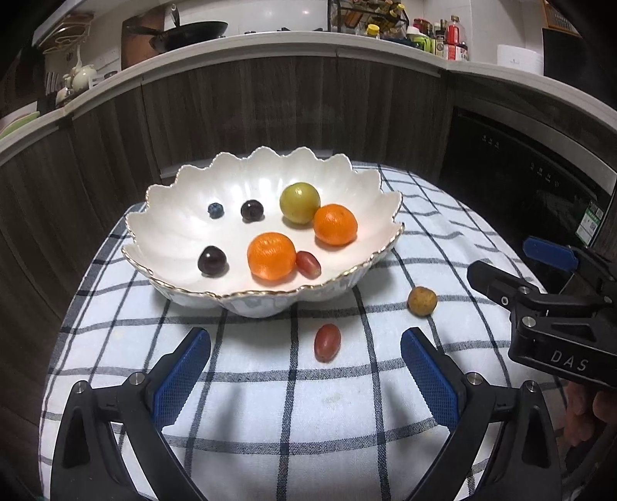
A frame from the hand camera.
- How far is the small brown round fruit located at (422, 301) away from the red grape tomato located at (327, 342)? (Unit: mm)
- 89 mm
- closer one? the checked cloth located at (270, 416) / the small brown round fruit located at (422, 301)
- the checked cloth
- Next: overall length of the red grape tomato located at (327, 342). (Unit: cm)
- 3.0 cm
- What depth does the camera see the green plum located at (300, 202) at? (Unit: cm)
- 25.7 cm
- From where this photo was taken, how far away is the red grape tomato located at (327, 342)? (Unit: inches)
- 6.4 in
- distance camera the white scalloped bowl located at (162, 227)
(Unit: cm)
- 23.7 cm
